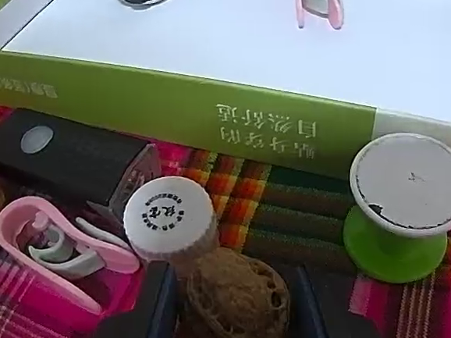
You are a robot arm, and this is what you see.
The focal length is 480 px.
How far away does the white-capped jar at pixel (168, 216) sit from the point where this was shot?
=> around 13.8cm
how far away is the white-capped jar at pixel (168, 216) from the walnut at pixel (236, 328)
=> around 4.3cm
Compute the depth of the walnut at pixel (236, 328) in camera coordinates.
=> around 10.7cm
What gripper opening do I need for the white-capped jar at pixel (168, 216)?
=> around 2.7cm
